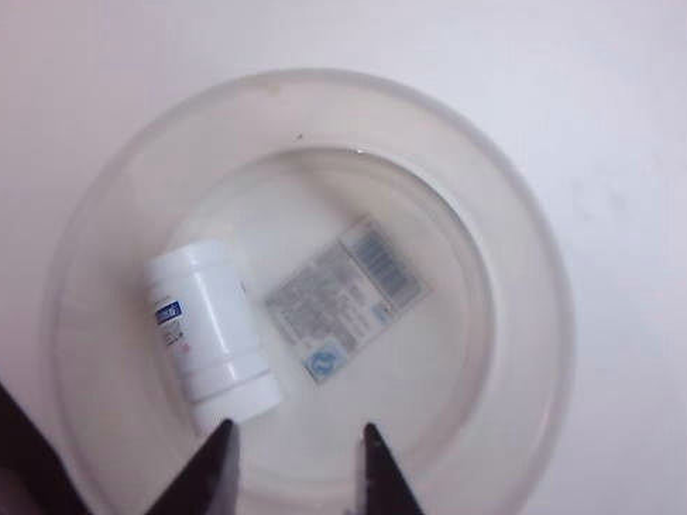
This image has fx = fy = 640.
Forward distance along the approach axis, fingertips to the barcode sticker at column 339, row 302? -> Still 0.132 m.
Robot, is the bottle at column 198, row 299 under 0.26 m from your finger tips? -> yes
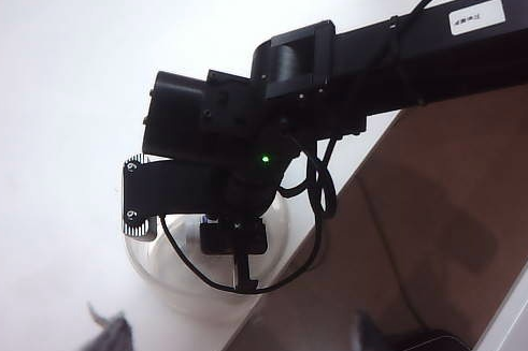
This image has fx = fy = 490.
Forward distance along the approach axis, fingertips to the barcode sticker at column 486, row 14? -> Still 0.186 m.
